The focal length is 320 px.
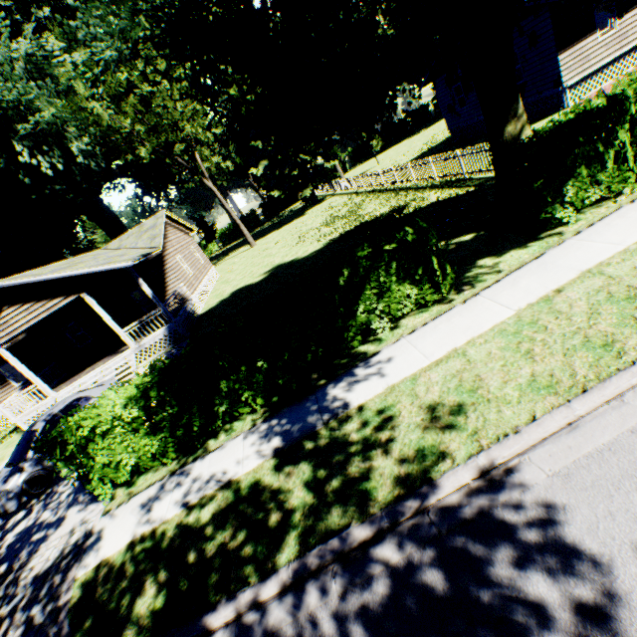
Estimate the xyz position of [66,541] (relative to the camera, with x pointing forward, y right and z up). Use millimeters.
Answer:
(7070, -5601, -4960)

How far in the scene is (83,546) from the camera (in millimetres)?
6477

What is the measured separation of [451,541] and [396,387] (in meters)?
2.50

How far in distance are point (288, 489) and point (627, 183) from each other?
987 cm

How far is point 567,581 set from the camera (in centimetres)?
276

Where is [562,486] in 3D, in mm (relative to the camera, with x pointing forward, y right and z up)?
(3344, 2565, -1761)

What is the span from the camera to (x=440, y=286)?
7043 mm

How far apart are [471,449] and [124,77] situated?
102ft

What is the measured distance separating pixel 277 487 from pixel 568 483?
12.8 feet

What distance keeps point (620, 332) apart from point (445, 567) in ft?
12.5

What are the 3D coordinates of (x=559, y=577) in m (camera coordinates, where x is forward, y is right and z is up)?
(2.81, 2.13, -2.29)

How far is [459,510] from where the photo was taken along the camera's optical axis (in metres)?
3.66

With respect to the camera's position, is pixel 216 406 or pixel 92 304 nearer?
pixel 216 406

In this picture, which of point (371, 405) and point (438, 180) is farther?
point (438, 180)

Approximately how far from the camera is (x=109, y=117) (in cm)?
2714

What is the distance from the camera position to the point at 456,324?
623 centimetres

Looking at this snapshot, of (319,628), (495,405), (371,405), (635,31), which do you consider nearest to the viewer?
(319,628)

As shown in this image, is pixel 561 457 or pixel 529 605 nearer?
pixel 529 605

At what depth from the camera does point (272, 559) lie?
4180mm

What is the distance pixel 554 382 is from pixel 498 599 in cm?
262

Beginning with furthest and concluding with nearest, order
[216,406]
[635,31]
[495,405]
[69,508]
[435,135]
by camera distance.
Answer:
1. [435,135]
2. [635,31]
3. [69,508]
4. [216,406]
5. [495,405]

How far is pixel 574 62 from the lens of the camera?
15.1 metres

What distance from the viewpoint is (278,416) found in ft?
22.1
